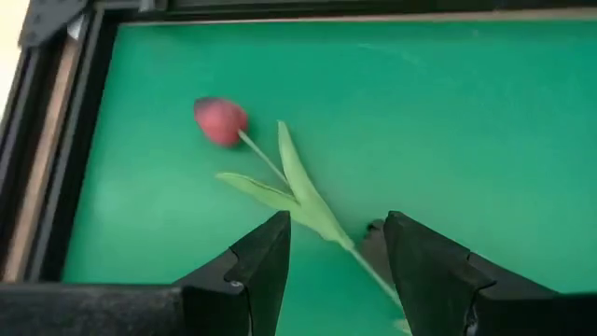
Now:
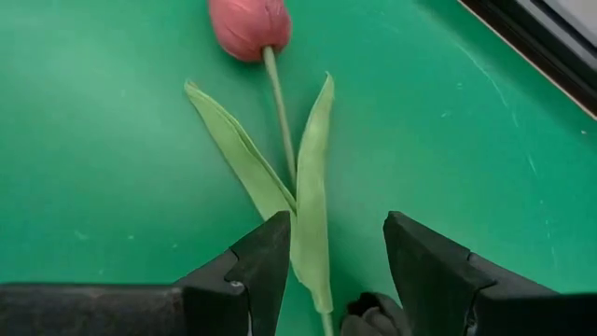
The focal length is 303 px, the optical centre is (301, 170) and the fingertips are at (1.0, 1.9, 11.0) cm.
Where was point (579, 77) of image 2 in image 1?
out of view
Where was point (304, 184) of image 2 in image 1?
[295, 185]
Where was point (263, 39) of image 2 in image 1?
[234, 129]
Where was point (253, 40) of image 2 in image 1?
[230, 133]
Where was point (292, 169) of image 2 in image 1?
[287, 183]
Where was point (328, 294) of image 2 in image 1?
[347, 237]
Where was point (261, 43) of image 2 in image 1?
[234, 131]
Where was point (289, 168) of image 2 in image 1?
[286, 185]
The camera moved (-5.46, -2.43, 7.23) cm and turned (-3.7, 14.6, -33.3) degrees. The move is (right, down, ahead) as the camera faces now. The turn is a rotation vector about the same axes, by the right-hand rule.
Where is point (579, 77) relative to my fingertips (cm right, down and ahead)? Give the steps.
In image 1: out of view, so can't triangulate
Depth: about 17.4 cm
Right of the camera: about 16.2 cm
Down from the camera: about -5.4 cm
Offset = (right, down, depth) - fingertips = (16.2, -5.4, 17.4) - (1.0, 1.9, 11.0) = (15.2, -7.3, 6.4) cm
Is that point where the fingertips would close? no
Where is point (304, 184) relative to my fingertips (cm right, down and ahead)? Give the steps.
In image 1: (295, 185)
Lens distortion: small
Corrected for the turn = (295, 185) rotated by (3.7, -14.6, 33.3) degrees = (218, 138)
Disparity in x = 218 - 304 = -86 px
Pixels from centre = 218 - 301 = -83 px
Depth = (focal length * move right - pixels from centre * move ahead) / disparity = (303 * (-5.46) - (-83) * 7.23) / (-86) = (-1654.38 - (-600.09)) / (-86) = -1054.29 / (-86) = 12.3 cm
Right of the camera = (x - centre x) * depth / focal length = (304 - 301) * 12.3 / 303 = 0.1 cm
Down from the camera = (y - centre y) * depth / focal length = (184 - 170) * 12.3 / 303 = 0.6 cm
Offset = (right, down, depth) - fingertips = (0.1, 0.6, 12.3) - (1.0, 1.9, 11.0) = (-0.9, -1.3, 1.3) cm
Is that point where the fingertips would close? no
